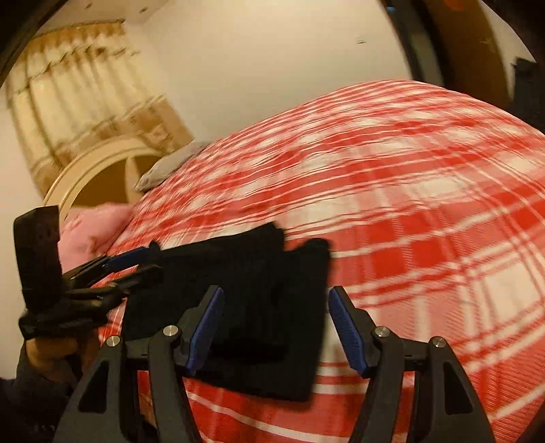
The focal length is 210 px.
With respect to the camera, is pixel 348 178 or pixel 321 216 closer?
pixel 321 216

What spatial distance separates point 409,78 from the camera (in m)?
1.427

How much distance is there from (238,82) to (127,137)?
1.228 metres

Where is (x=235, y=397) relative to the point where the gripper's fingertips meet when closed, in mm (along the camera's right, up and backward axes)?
(-36, -108, -12)

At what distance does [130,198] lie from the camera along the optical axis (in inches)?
46.61

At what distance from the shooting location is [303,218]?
27.5 cm

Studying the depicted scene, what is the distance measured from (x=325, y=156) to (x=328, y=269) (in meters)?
0.287

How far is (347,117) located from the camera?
528mm

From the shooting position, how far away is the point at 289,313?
0.150 metres

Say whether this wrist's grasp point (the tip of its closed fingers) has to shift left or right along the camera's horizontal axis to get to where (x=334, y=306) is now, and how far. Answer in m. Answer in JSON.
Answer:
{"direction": "right", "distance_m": 0.030}

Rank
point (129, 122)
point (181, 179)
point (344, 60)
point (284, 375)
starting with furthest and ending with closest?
1. point (344, 60)
2. point (129, 122)
3. point (181, 179)
4. point (284, 375)

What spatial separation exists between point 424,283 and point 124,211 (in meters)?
1.116

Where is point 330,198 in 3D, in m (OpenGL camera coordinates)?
(0.078, 0.049, -0.280)

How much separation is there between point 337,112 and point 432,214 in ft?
2.111

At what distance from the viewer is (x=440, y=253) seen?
0.445 feet

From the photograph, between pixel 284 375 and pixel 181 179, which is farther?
pixel 181 179

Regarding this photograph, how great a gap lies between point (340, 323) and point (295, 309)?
66mm

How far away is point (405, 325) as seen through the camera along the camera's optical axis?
0.380 ft

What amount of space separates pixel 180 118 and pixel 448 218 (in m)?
2.320

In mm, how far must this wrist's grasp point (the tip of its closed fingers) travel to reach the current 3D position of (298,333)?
39

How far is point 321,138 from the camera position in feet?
1.557

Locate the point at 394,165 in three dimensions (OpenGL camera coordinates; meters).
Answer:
(0.185, 0.106, -0.272)

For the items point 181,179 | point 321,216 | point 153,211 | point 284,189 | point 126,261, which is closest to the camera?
point 126,261

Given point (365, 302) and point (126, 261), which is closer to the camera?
point (365, 302)

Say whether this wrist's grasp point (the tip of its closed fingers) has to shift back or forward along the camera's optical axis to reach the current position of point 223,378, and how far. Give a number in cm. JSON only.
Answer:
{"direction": "forward", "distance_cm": 2.2}

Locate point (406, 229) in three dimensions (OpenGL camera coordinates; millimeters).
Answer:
(129, 4, -176)

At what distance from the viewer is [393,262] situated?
6.28 inches
